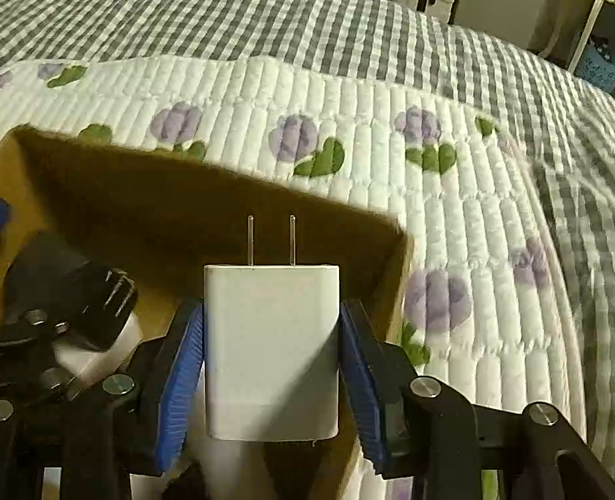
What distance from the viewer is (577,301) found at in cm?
21.4

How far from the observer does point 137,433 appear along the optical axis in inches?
2.67

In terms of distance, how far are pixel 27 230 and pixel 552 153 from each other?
17.12 inches

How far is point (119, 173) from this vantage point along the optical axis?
19.6cm

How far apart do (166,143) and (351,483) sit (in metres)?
0.281

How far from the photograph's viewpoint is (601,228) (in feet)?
0.774

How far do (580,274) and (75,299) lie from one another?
278 millimetres

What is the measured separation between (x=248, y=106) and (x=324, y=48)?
0.386 ft

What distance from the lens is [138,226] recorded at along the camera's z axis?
0.248 m

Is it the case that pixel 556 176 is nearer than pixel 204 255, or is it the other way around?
pixel 204 255

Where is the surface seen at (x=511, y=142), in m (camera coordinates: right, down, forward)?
(0.189, -0.092, 0.332)

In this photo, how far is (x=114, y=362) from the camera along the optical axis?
8.10 inches

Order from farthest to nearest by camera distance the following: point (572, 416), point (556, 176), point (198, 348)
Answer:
point (556, 176) → point (572, 416) → point (198, 348)

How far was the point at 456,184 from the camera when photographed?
0.998 ft

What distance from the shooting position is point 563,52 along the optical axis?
5.292ft

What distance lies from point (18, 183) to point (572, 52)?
2.195 meters

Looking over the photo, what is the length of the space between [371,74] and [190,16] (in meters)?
0.216

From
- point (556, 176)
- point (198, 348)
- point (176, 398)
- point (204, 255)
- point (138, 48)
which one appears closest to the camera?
point (176, 398)

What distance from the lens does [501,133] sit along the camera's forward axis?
0.339 m

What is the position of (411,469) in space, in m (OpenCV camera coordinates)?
(0.021, 0.043, 0.069)

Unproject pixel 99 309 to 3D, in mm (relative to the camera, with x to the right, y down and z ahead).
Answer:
(-84, 26, 152)

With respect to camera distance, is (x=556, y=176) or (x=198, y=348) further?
(x=556, y=176)

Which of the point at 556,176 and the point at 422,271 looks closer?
the point at 422,271
